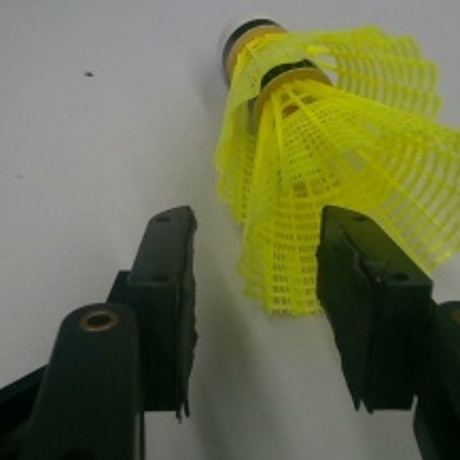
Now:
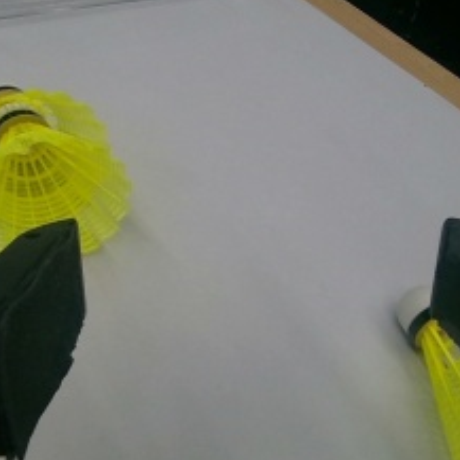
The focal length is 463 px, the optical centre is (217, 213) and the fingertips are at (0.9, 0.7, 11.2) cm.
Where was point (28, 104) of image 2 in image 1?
[306, 53]
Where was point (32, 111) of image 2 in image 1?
[312, 64]
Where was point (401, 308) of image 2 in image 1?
out of view
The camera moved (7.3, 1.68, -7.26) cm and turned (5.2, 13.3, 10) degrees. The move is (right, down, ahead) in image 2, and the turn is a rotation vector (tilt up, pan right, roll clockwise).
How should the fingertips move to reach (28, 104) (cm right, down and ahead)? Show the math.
Same point in image 1: (306, 53)
Lens distortion: small
Without the rotation = (306, 53) rotated by (-5.2, -13.3, -10) degrees = (173, 97)
Disparity in x = 173 - 28 = 145 px
Pixels from centre = 173 - 217 = -44 px
Depth = (focal length * move right - pixels from centre * move ahead) / disparity = (463 * 7.3 - (-44) * (-7.26)) / 145 = (3379.9 - 319.44) / 145 = 3060.46 / 145 = 21.1 cm
Right of the camera = (x - centre x) * depth / focal length = (28 - 217) * 21.1 / 463 = -8.6 cm
Down from the camera = (y - centre y) * depth / focal length = (104 - 213) * 21.1 / 463 = -5.0 cm
From the fingertips = (right, down, depth) - fingertips = (-8.6, -5.0, 21.1) - (0.9, 0.7, 11.2) = (-9.5, -5.7, 9.9) cm
Would the fingertips close on that exact spot? no
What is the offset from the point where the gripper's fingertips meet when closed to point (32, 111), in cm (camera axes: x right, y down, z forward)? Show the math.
Same point in image 1: (312, 64)
Lens distortion: small
Without the rotation = (312, 64) rotated by (-5.2, -13.3, -10) degrees = (180, 106)
Disparity in x = 180 - 32 = 148 px
Pixels from centre = 180 - 217 = -37 px
Depth = (focal length * move right - pixels from centre * move ahead) / disparity = (463 * 7.3 - (-37) * (-7.26)) / 148 = (3379.9 - 268.62) / 148 = 3111.28 / 148 = 21.0 cm
Right of the camera = (x - centre x) * depth / focal length = (32 - 217) * 21.0 / 463 = -8.4 cm
Down from the camera = (y - centre y) * depth / focal length = (111 - 213) * 21.0 / 463 = -4.6 cm
From the fingertips = (right, down, depth) - fingertips = (-8.4, -4.6, 21.0) - (0.9, 0.7, 11.2) = (-9.3, -5.3, 9.8) cm
Would the fingertips close on that exact spot? no
